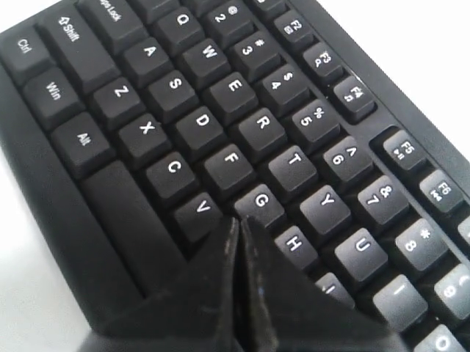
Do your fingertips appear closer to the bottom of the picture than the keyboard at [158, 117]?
Yes
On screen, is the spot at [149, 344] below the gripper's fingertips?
Yes
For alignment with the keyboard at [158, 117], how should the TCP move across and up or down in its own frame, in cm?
Left 3.0 centimeters; up 4.1 centimeters
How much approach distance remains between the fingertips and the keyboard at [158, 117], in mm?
Approximately 37 millimeters
